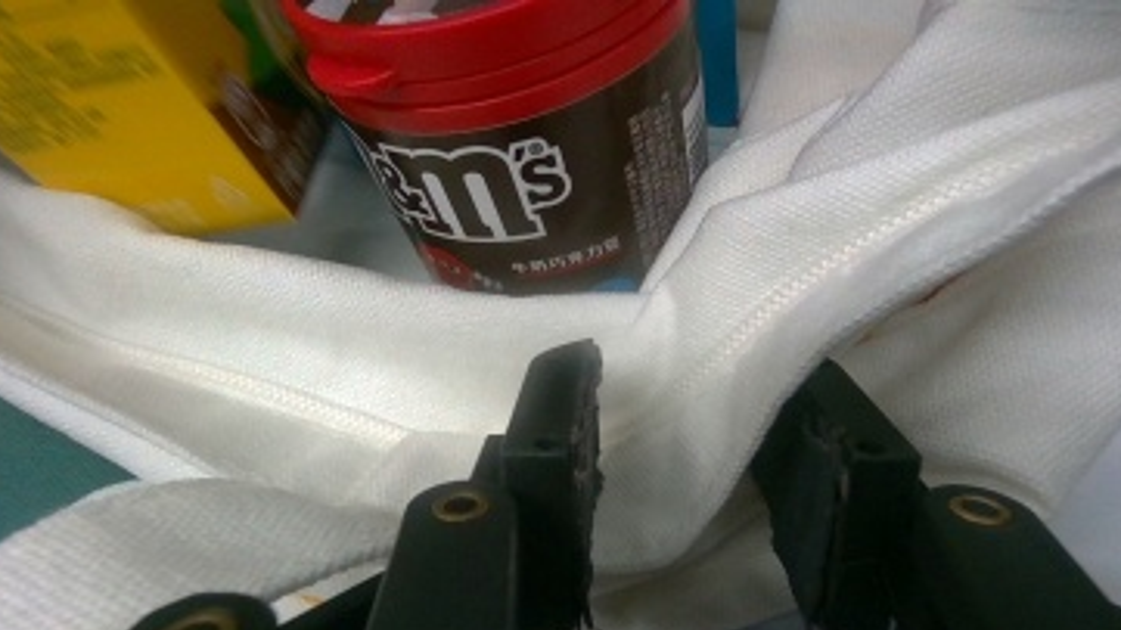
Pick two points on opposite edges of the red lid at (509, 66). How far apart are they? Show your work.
Physical size ≈ 4.6 cm
Edge pixels: (308, 66), (635, 66)
Size in the image = 635 - 308 = 327 px
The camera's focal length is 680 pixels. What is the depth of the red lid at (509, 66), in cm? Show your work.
Depth = focal length × physical size / size in the image = 680 × 4.6 / 327 = 9.6 cm
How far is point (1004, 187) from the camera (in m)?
0.068
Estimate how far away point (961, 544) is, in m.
0.058
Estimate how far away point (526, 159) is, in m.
0.100
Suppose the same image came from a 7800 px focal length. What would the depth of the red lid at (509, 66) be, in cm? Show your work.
Depth = focal length × physical size / size in the image = 7800 × 4.6 / 327 = 109.7 cm
